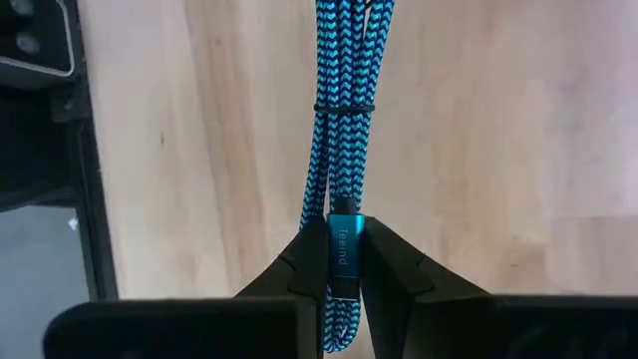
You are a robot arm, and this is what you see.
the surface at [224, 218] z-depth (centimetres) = 17.7
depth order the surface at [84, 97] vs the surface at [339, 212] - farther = surface at [84, 97]
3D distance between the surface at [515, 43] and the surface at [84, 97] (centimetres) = 22.9
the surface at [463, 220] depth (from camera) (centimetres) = 15.5
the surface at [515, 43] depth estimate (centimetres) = 14.7
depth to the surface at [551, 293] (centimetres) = 15.0
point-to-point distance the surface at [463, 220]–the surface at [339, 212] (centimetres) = 9.0
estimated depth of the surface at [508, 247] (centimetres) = 15.2
